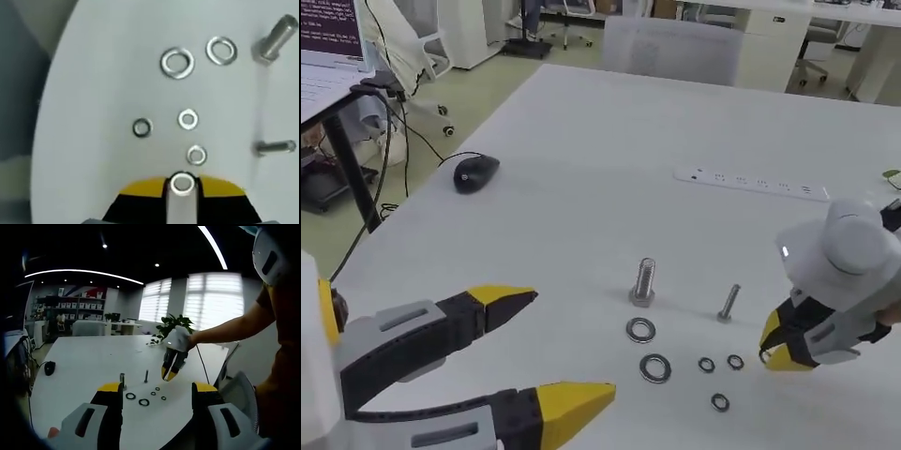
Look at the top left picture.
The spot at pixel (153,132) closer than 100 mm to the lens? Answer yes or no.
no

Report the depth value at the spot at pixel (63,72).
204 mm

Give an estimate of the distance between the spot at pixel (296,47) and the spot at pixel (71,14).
303 mm

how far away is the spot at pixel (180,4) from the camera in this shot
205 mm

